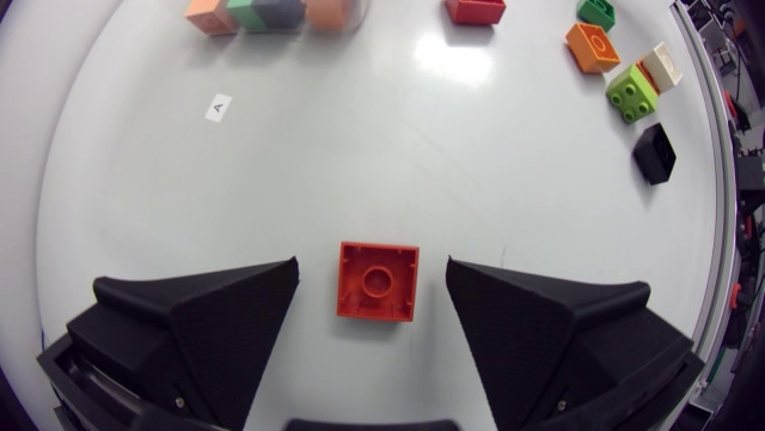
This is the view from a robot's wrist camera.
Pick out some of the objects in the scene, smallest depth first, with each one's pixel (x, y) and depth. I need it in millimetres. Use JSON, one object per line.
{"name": "red toy block", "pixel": [375, 281], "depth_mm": 121}
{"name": "lime green toy block", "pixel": [243, 11], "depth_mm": 125}
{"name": "orange toy block", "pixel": [212, 17], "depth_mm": 129}
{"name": "orange toy block", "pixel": [323, 14], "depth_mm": 132}
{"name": "clear plastic container", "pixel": [322, 14], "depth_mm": 132}

